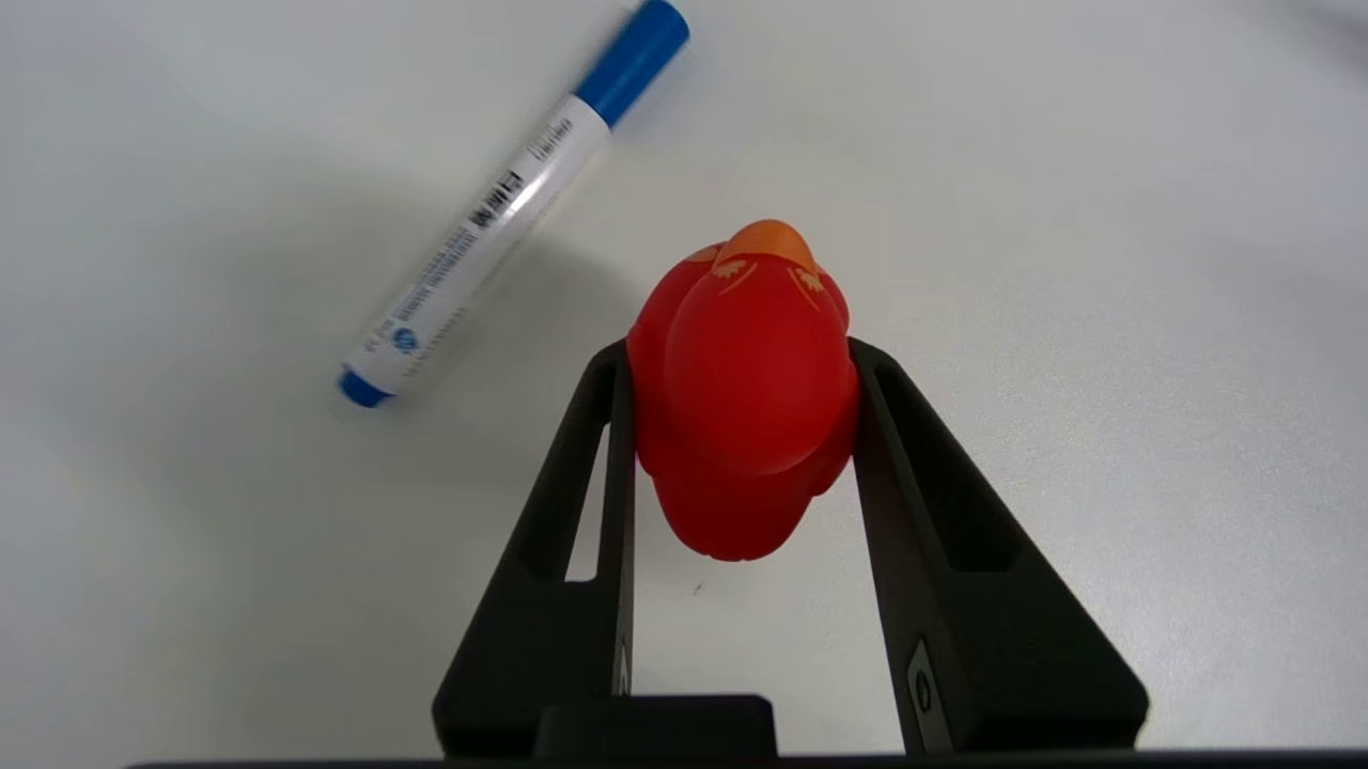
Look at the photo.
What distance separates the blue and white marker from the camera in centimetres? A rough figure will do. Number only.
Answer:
19
